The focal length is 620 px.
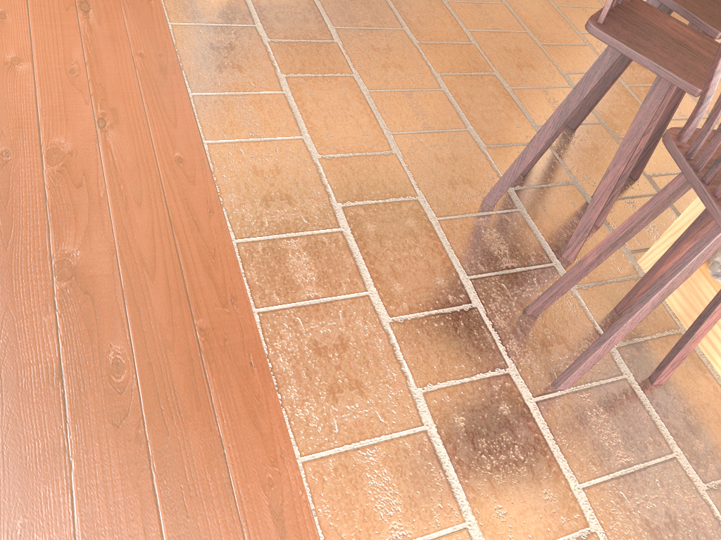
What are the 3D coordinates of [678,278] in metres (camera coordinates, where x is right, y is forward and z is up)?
(0.89, 1.74, -0.02)

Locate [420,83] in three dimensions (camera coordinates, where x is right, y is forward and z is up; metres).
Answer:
(0.30, 3.09, 0.93)

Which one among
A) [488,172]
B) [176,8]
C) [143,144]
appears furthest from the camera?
[176,8]

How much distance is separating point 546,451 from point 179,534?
3.68 ft

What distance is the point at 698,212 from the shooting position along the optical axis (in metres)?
2.35

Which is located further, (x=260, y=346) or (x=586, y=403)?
(x=586, y=403)

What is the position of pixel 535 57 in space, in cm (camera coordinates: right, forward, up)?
(99, 353, 120)

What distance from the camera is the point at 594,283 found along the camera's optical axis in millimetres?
2503

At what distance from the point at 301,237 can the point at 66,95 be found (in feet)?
3.64

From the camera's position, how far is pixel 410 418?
1.93 m

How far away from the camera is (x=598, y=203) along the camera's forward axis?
2.35 meters

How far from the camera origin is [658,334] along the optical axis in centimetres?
241

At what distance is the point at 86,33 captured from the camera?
2718 mm

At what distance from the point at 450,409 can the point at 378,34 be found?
2129mm

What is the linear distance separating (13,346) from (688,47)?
2286mm

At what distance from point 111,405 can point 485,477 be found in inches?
43.4

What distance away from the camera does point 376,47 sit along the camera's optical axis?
320 cm

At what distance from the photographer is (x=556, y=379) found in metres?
2.13

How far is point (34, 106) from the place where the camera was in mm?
2376

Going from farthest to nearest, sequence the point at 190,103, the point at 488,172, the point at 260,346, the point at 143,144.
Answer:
1. the point at 488,172
2. the point at 190,103
3. the point at 143,144
4. the point at 260,346

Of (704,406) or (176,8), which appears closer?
(704,406)

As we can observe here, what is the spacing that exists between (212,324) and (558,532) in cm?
121

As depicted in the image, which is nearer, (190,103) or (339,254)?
(339,254)
